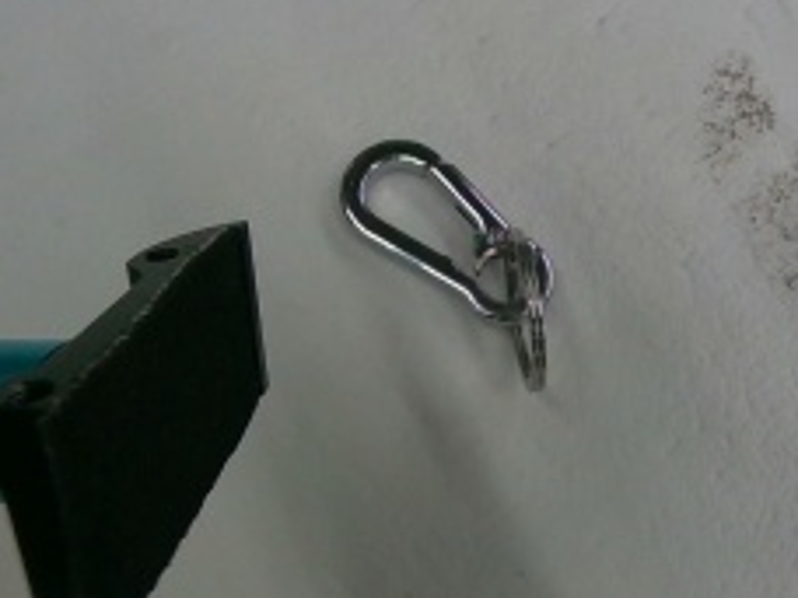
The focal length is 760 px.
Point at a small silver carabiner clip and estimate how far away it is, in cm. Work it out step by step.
Location: (502, 246)
Edge pixels: (359, 154), (540, 323)
Span in the image = √((540 − 359)² + (323 − 154)²) = 248 px
True span ≈ 5.2 cm
Distance from the camera = focal length × true span ÷ span in the image = 760 × 5.2 ÷ 248 = 15.9 cm
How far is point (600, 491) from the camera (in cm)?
14.7
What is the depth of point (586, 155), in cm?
16.7
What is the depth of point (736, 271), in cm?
16.3
